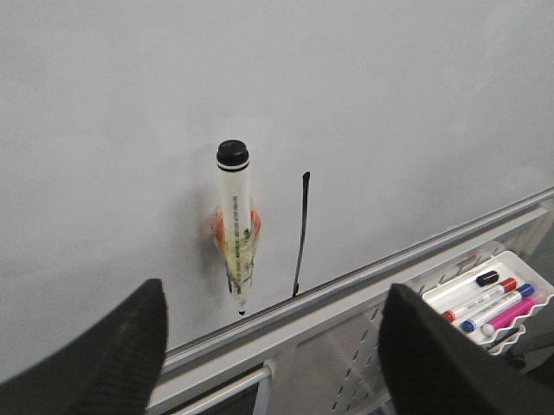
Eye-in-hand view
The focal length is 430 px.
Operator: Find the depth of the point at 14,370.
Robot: 22 cm
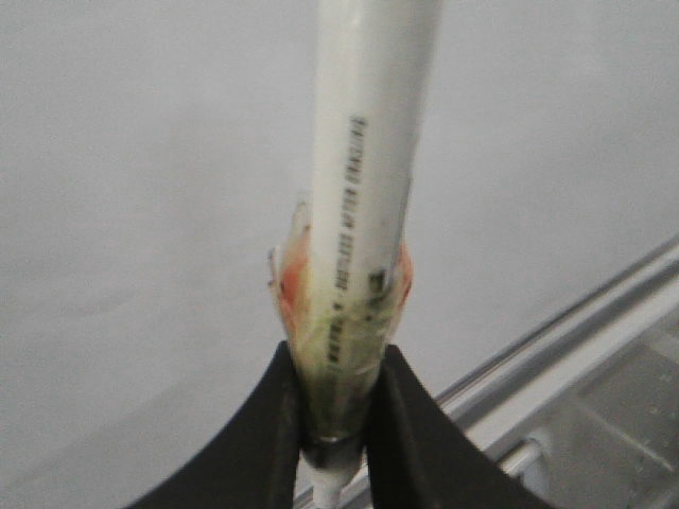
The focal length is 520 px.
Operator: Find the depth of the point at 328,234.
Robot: 7 cm
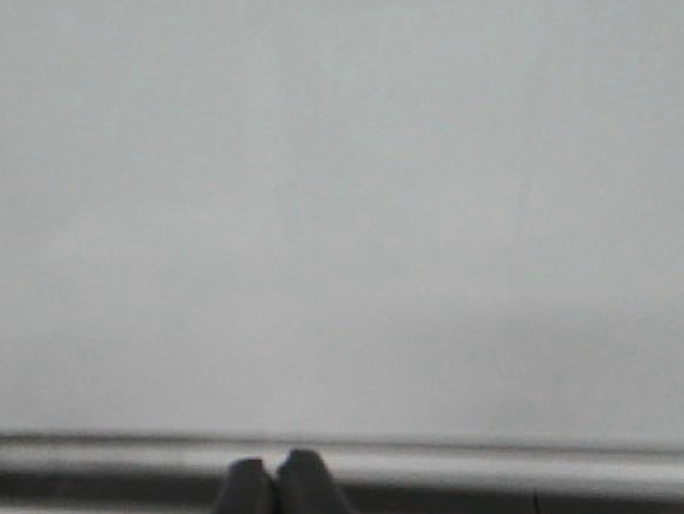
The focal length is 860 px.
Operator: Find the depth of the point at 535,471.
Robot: 31 cm
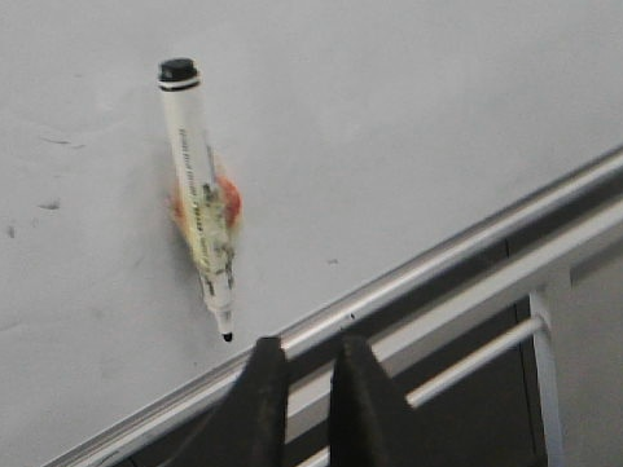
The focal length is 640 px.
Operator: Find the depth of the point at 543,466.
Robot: 55 cm
